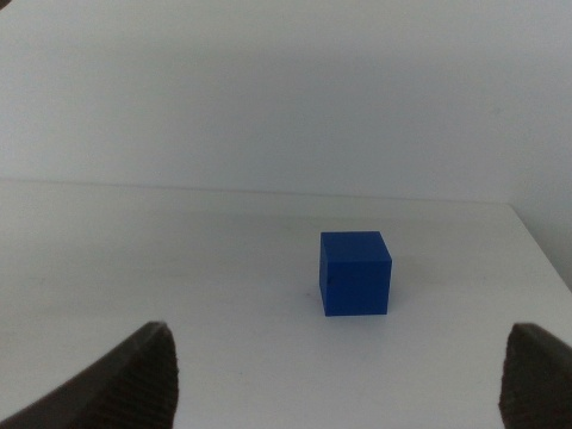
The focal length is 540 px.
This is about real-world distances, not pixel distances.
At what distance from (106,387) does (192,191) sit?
1.969 ft

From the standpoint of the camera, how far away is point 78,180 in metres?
0.693

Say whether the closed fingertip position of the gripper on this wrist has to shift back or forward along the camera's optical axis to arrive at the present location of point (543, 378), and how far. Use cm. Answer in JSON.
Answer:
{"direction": "back", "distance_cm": 2.1}

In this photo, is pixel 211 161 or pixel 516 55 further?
pixel 211 161

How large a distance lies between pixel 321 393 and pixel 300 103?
0.368m

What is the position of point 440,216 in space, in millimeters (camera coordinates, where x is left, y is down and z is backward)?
(-178, 2, -615)

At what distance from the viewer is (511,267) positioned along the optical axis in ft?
1.657

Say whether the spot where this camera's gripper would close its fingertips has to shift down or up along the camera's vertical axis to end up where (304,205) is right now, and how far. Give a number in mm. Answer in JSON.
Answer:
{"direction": "up", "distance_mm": 43}

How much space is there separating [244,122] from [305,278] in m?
0.237

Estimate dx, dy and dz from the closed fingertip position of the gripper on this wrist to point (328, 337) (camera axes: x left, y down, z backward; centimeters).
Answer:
(-2.0, 6.0, -28.7)

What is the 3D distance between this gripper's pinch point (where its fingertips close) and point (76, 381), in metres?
0.054

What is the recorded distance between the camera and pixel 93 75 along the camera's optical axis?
0.635 m

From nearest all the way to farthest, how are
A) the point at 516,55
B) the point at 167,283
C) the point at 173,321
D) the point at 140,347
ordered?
the point at 140,347 → the point at 173,321 → the point at 167,283 → the point at 516,55

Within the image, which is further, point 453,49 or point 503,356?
point 453,49

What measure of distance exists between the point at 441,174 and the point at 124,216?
370 millimetres

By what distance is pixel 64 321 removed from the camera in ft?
1.390

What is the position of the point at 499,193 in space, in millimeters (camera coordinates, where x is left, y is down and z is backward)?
(-258, -25, -642)

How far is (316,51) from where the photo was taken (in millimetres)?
598

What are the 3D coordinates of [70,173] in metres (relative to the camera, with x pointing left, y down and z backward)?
(0.270, -0.052, -0.690)

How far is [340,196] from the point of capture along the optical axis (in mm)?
668

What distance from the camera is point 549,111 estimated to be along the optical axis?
597 mm

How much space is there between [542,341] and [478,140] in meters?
0.556

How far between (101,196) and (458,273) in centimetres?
42.4

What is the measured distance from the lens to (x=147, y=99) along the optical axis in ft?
2.102

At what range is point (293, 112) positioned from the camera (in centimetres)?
62.9

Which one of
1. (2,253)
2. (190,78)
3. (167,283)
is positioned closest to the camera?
(167,283)
